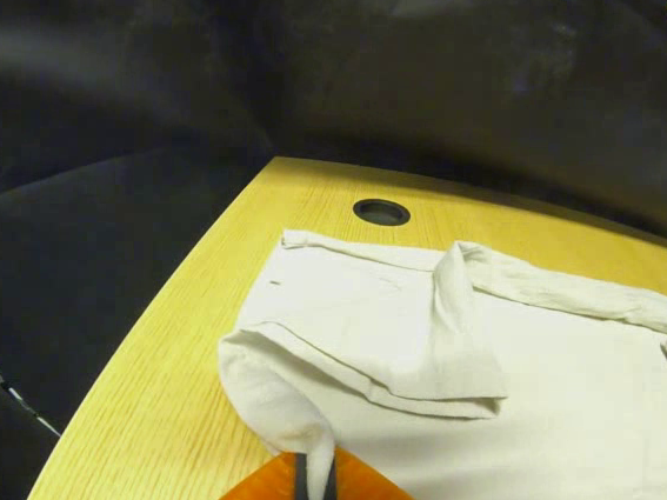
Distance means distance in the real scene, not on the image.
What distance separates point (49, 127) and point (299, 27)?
0.235 m

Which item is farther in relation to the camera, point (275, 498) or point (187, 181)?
point (187, 181)

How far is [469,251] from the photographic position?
21.3 cm

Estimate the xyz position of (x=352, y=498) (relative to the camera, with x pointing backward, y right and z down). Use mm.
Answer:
(-87, 6, 81)

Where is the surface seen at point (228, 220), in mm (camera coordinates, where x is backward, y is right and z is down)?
(-268, -76, -26)

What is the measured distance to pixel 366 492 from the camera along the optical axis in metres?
0.091

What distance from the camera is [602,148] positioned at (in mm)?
290

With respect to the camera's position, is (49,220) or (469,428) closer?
(469,428)

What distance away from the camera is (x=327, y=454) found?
0.111 meters

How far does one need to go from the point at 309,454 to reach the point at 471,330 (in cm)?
10.0

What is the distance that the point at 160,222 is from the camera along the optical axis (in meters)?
0.358

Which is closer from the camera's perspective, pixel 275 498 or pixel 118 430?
pixel 275 498

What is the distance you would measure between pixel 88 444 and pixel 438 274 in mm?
198

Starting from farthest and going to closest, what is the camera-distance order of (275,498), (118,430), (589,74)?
1. (589,74)
2. (118,430)
3. (275,498)

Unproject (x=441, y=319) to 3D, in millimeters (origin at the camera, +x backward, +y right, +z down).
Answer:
(-177, 54, 38)

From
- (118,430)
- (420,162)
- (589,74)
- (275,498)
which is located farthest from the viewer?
(420,162)

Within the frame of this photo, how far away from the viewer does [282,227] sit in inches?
10.42

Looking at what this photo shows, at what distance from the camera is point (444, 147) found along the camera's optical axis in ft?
1.099

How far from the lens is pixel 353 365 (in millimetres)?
149

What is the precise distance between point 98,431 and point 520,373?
195mm

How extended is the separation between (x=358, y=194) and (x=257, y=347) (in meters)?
0.205

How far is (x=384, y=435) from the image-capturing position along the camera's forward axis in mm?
126

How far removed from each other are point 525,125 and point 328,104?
0.587 ft
